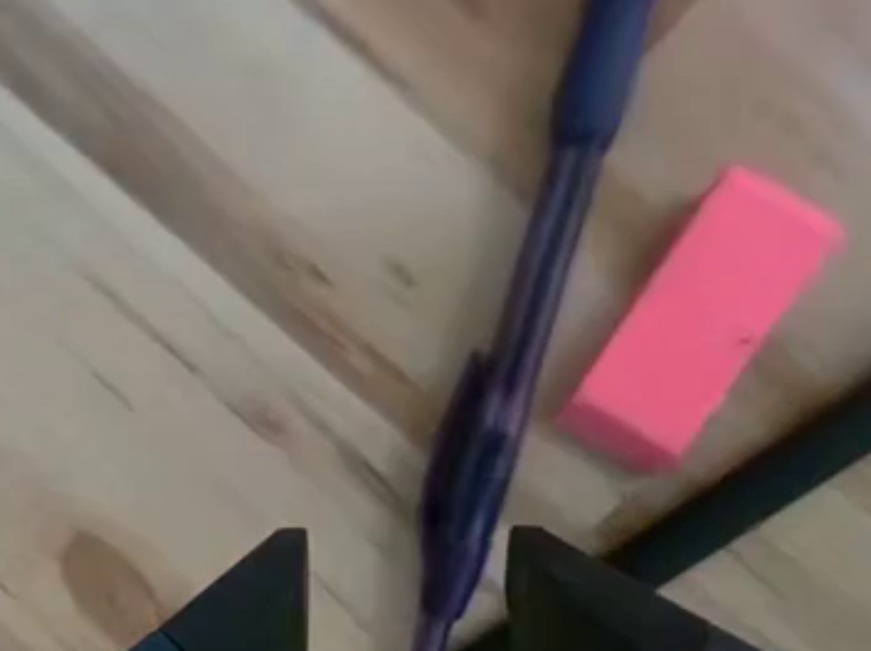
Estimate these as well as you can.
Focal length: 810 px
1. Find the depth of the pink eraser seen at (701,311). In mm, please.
About 131 mm.
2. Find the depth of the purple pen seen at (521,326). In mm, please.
About 136 mm.
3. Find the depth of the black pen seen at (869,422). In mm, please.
About 131 mm.
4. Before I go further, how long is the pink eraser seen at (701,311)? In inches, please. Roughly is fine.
About 2 in.
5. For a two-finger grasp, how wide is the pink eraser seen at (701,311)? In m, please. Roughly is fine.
About 0.02 m.
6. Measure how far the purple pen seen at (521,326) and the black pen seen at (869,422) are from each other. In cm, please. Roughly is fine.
About 6 cm.
